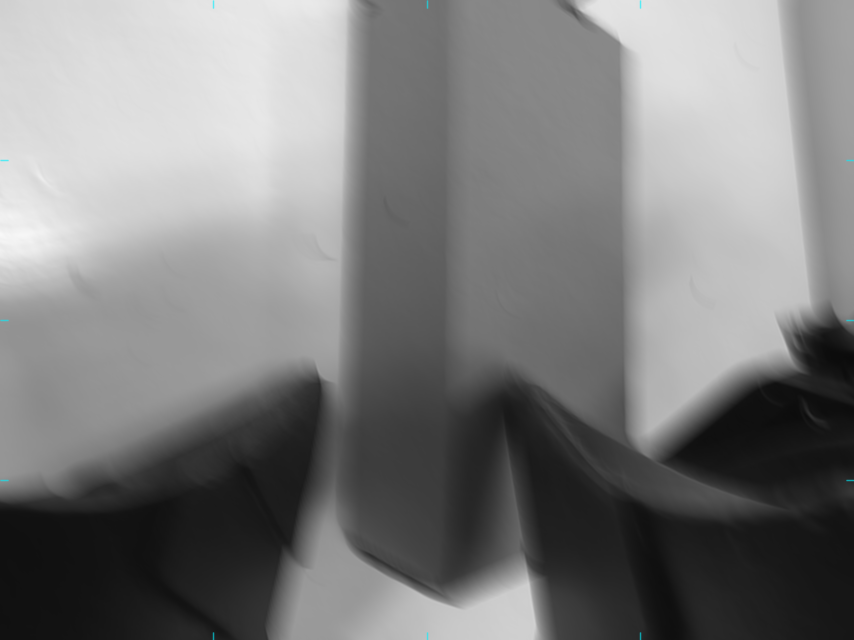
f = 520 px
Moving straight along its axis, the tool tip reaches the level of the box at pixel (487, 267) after 2.1 cm.
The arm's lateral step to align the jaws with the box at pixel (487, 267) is 2.1 cm to the right.
